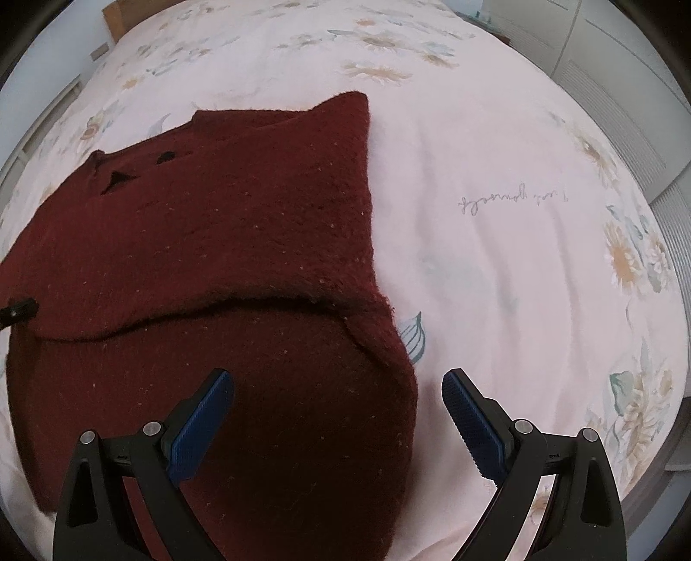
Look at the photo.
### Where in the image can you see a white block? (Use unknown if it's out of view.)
unknown

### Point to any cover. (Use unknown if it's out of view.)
(x=497, y=268)

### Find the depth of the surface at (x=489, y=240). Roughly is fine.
16 cm.

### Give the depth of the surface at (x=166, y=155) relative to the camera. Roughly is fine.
19 cm.

